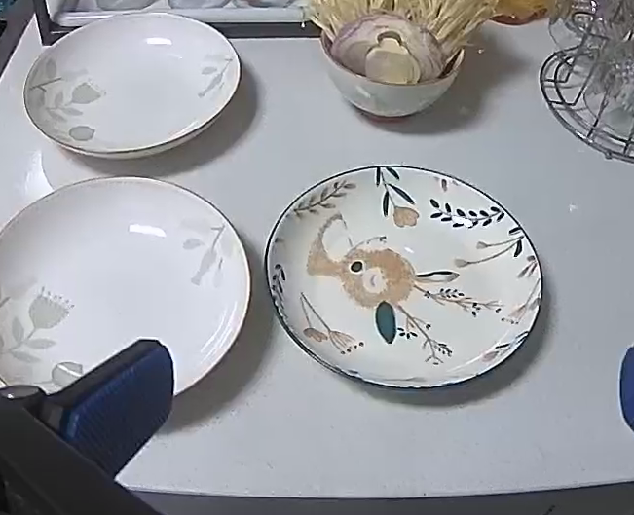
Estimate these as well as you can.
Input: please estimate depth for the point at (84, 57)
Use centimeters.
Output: Looks like 62.0 centimeters.
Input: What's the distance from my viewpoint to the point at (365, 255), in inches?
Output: Roughly 20.2 inches from the viewpoint.
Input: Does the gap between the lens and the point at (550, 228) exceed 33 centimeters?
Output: yes
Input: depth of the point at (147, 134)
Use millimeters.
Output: Estimated at 587 millimeters.
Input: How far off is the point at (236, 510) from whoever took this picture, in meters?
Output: It's about 0.418 meters away.
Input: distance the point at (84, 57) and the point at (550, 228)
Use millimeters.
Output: Best guess: 430 millimeters.
